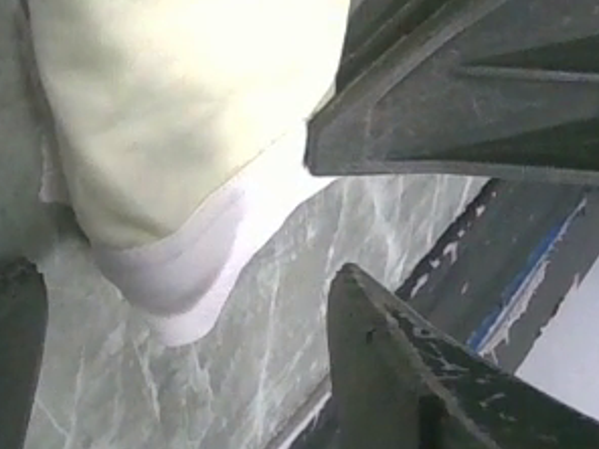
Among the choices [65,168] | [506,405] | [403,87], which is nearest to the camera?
[506,405]

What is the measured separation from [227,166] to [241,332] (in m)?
0.070

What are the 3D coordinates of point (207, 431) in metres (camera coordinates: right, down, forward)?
(-0.023, 0.050, 0.214)

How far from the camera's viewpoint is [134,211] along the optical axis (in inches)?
5.66

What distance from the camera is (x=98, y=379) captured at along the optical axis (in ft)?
0.570

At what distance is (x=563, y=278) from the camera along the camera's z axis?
1.383 ft

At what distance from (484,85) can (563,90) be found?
0.018m

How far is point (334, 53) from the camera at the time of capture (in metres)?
0.171

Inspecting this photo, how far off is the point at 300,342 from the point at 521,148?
8.1 centimetres

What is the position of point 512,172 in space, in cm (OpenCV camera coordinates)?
(4.6, -1.2, 19.8)

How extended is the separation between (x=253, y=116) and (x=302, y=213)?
0.067 m

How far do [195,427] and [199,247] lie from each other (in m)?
0.071

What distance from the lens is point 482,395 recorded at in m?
0.091

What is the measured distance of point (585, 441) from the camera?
0.257ft

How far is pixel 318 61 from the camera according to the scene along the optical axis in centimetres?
16.7

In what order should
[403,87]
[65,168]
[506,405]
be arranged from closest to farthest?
[506,405]
[65,168]
[403,87]

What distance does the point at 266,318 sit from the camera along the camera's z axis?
221 millimetres

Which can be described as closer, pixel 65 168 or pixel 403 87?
pixel 65 168

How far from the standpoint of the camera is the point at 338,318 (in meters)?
0.134

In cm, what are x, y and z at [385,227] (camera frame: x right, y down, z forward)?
(2.4, 0.1, 26.0)

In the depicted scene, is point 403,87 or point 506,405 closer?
point 506,405

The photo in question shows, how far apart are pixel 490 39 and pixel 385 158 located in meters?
0.033

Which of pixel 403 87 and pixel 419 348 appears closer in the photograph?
pixel 419 348
